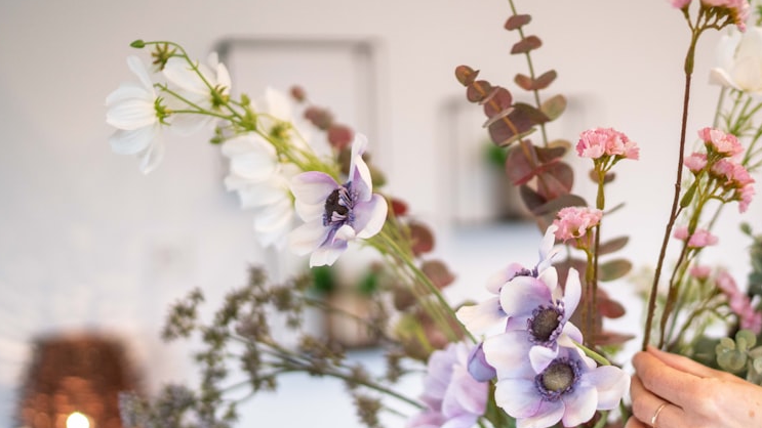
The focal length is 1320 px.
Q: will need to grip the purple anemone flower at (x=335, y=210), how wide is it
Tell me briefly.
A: Best guess: 2.7 in.
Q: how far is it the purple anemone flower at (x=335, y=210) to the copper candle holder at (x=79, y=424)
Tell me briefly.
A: ~39.2 in
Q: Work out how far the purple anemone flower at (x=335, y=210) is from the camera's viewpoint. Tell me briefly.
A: Looks like 27.3 in.
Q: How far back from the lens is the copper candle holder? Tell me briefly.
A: It's about 62.4 in away.
